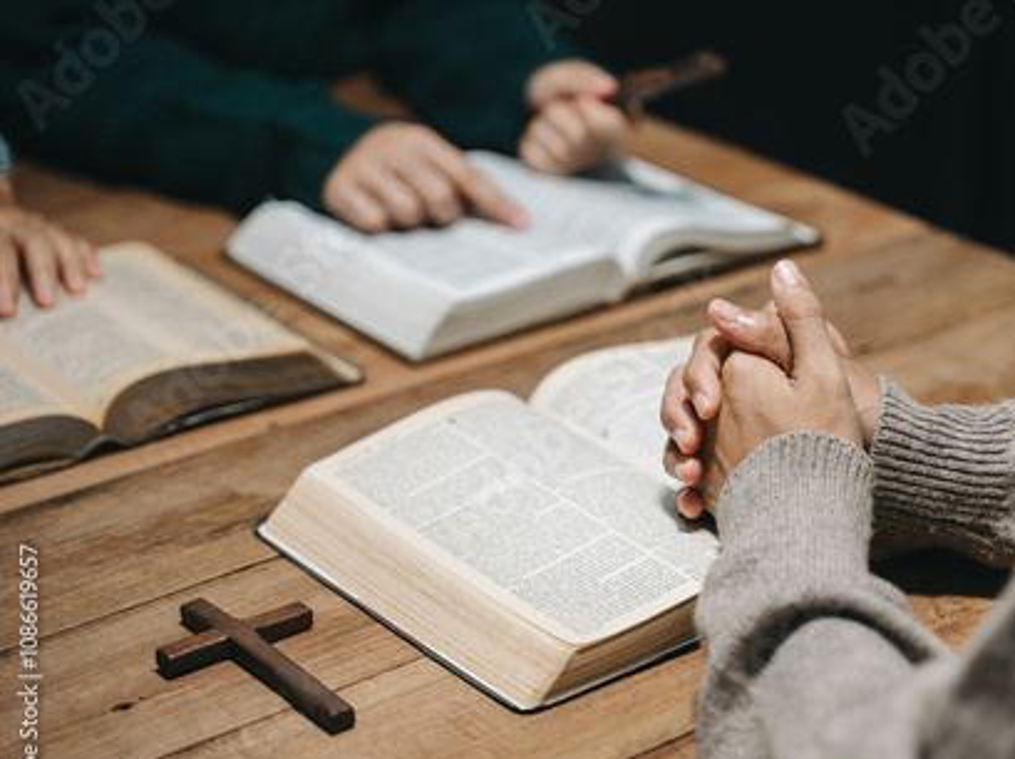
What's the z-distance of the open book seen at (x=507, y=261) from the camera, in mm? 1106mm
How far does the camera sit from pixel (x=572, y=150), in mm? 1229mm
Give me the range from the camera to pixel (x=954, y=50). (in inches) 64in
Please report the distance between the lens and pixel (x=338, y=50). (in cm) 141cm
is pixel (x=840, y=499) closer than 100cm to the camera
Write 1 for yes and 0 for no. 1
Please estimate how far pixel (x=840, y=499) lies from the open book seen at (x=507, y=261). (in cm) 34cm
